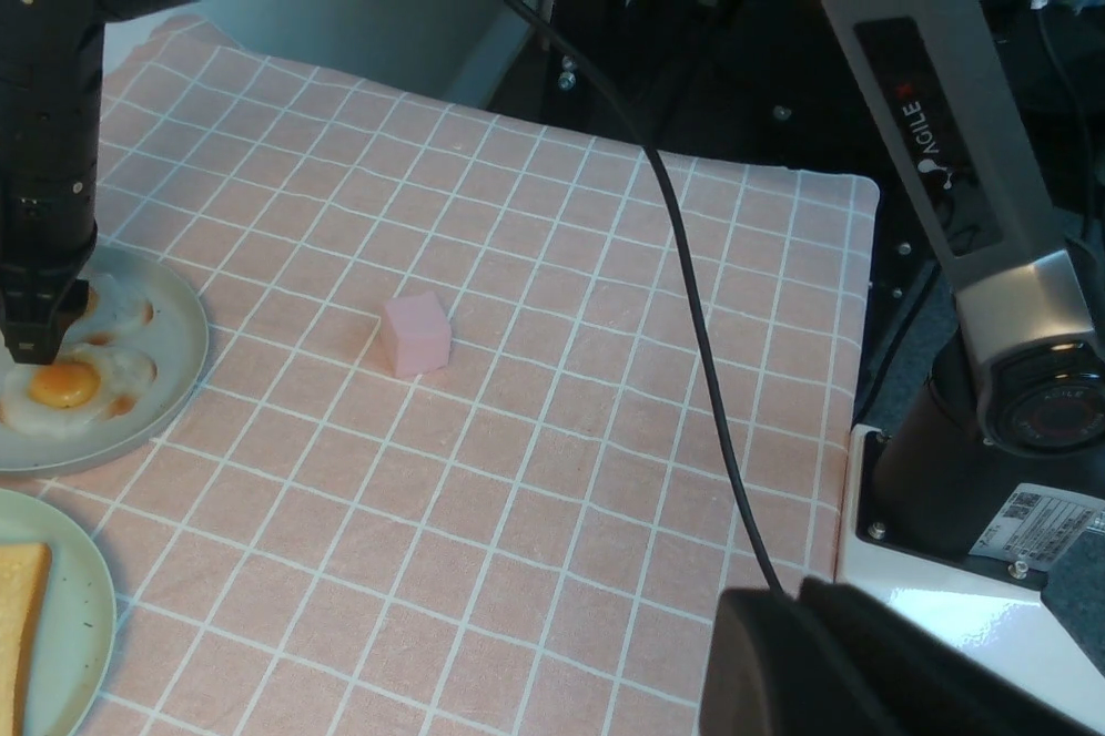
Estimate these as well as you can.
Q: Which horizontal direction does the pink cube at (x=414, y=334) take toward the egg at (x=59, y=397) in this image, right or left?
A: left
Q: Compared with 1.2 inches, is the pink cube at (x=414, y=334) narrower? Write 1 for yes and 0 for no.
A: 0
